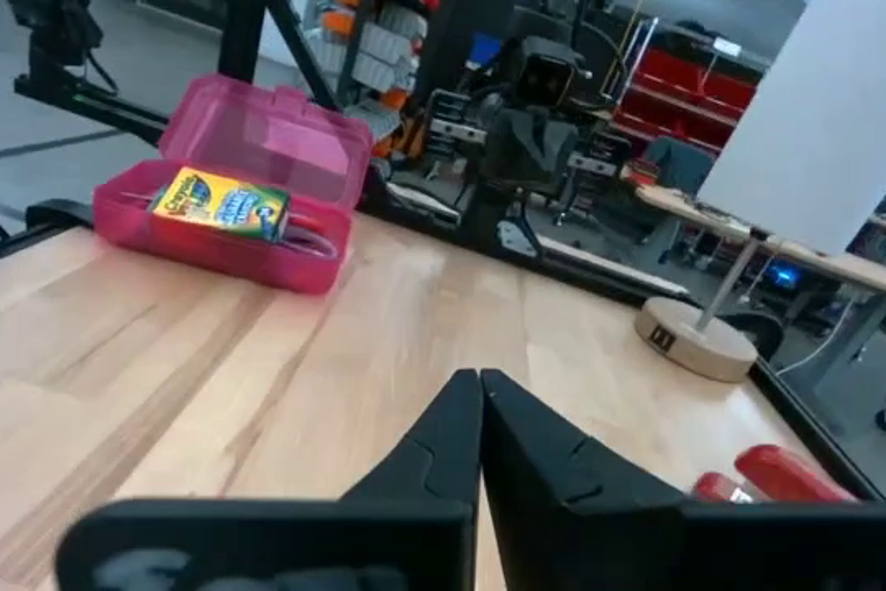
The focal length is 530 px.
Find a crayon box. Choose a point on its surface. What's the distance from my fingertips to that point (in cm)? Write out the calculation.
Where the fingertips would meet: pixel (474, 388), depth ≈ 10.9 cm
Crayon box: pixel (219, 207), depth ≈ 46.2 cm
Forward = object depth - fingertip depth = 46.2 - 10.9 = 35.3 cm
Right of the fingertips ≈ -18.9 cm
Down from the fingertips ≈ -9.7 cm
Straight-line distance = √(forward² + right² + down²) = √(35.3² + (-18.9)² + (-9.7)²) = 41.2 cm
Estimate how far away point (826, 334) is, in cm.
349.9
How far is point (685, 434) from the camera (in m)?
0.48
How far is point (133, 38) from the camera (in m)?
4.50
